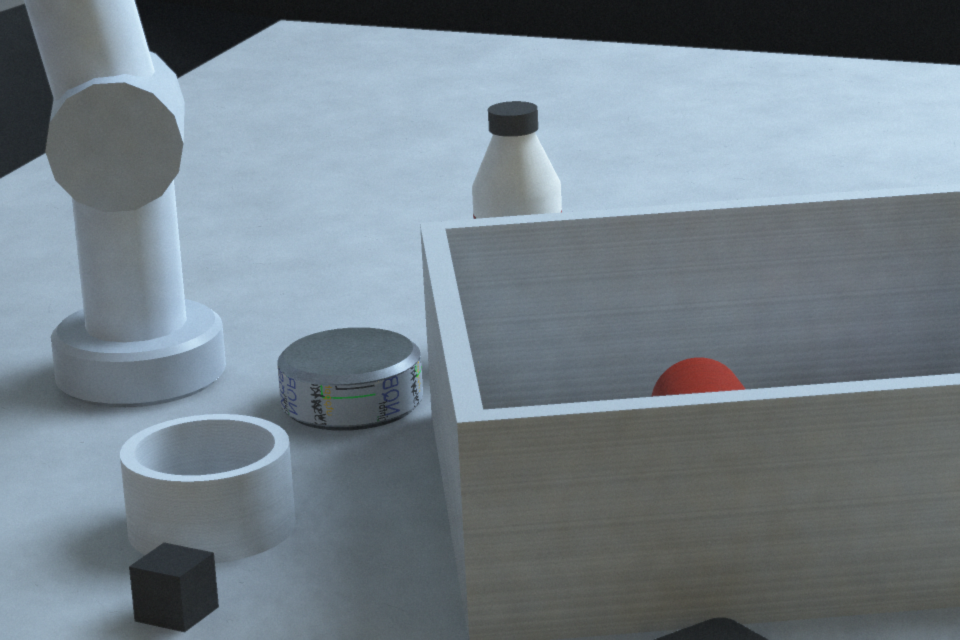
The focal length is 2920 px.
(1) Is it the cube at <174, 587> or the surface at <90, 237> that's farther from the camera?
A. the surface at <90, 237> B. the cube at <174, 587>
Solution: A.
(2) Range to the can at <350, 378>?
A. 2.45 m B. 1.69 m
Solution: B.
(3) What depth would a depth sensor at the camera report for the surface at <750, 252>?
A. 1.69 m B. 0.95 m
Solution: A.
